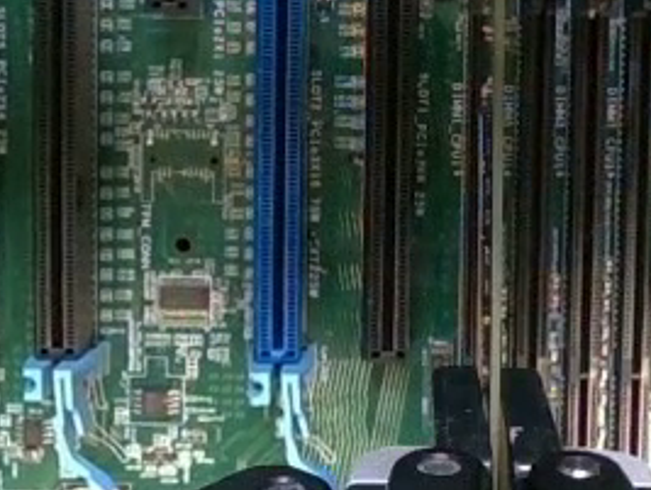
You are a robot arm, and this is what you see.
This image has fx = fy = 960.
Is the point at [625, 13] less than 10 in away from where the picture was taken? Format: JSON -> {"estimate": true}
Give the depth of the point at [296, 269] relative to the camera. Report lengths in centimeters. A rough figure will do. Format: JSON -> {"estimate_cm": 18}
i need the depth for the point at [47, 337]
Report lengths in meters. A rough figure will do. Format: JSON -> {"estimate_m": 0.19}
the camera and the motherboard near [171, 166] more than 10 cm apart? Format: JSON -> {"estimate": true}
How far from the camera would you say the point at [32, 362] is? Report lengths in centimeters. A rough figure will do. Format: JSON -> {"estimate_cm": 18}
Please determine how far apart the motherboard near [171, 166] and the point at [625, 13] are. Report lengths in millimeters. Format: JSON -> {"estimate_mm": 93}
